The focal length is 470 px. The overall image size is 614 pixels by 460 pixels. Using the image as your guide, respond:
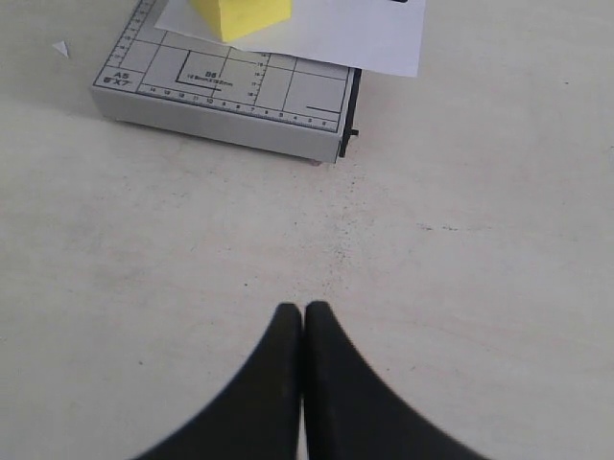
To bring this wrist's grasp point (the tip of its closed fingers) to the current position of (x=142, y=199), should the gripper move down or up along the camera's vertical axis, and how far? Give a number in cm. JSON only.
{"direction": "up", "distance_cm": 3.9}

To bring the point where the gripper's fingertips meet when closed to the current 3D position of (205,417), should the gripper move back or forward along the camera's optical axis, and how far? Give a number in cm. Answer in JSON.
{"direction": "back", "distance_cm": 5.0}

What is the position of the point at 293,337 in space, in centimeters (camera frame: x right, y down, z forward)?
(-0.3, 2.6, 9.6)

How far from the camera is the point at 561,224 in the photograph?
0.343 metres

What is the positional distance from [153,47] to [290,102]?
4.46 inches

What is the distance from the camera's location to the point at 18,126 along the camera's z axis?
13.97 inches

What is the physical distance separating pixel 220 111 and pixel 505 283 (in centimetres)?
22.4

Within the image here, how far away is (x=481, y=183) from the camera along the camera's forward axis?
356 millimetres

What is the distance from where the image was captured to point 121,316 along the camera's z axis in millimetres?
286

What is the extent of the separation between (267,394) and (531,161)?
0.353 meters

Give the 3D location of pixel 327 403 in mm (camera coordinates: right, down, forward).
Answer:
(3, 30, 74)

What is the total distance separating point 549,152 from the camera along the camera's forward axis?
1.235 feet

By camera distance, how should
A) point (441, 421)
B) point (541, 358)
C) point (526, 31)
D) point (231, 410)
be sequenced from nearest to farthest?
point (231, 410)
point (441, 421)
point (541, 358)
point (526, 31)

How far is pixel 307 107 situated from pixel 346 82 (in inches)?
1.52

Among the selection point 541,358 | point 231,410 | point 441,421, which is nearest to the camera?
point 231,410

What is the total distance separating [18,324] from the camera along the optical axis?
0.919 ft

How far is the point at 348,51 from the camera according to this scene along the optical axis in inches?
14.15

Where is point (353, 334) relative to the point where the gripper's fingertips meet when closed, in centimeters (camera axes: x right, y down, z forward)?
(3.0, 4.5, 17.0)

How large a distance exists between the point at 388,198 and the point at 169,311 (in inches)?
6.63

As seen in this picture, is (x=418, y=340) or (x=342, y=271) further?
(x=342, y=271)

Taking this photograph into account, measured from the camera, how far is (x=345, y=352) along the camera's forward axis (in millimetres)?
90

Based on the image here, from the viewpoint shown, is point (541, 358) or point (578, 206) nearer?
point (541, 358)

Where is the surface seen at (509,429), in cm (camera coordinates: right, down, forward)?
(11.5, 12.4, 26.9)

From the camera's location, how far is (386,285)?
309 millimetres

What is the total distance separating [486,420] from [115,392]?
209 millimetres

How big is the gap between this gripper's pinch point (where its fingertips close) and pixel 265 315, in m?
0.177

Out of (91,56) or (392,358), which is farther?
(91,56)
